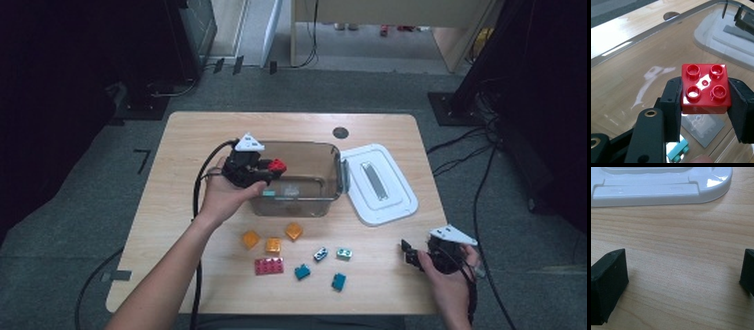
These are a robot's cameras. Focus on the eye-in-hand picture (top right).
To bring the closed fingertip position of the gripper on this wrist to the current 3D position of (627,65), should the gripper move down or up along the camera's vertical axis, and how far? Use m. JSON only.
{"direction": "up", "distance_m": 0.024}

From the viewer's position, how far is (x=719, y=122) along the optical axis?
0.230m

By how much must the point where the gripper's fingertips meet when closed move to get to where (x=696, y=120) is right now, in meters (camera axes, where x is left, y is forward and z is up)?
(-0.014, 0.121, -0.055)

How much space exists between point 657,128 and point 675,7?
1.358 feet

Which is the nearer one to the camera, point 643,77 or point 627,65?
point 627,65

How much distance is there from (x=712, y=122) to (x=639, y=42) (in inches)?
6.35

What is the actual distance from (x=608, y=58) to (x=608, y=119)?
13.4cm

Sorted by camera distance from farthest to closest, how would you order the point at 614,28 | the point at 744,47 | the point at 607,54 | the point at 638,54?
the point at 614,28 → the point at 744,47 → the point at 638,54 → the point at 607,54

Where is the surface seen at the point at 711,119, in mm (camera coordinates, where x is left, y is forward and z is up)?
(-63, 232, -62)

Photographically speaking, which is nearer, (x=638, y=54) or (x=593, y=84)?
(x=593, y=84)

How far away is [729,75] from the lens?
0.283m

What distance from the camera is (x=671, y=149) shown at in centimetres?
19.3

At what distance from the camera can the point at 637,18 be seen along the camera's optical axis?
0.379 metres

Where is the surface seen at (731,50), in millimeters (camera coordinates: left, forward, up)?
(-133, 315, 69)

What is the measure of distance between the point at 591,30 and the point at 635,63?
9.87 inches

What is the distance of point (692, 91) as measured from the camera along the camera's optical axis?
3.82 inches

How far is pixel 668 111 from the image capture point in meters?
0.076

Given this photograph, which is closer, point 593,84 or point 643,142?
point 643,142

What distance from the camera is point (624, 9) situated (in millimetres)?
1514

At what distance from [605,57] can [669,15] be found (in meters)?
0.307

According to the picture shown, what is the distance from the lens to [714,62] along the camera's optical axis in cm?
29.7

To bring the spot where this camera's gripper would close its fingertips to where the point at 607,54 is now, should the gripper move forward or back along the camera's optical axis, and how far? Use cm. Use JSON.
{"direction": "forward", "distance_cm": 3.1}

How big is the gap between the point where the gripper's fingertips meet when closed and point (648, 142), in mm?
67

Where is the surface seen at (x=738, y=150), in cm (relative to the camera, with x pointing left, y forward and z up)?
(-9.8, 20.8, -10.3)

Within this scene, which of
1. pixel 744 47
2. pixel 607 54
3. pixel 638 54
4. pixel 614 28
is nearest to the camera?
pixel 607 54

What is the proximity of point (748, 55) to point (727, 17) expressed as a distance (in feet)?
0.446

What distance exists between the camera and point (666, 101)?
0.249 feet
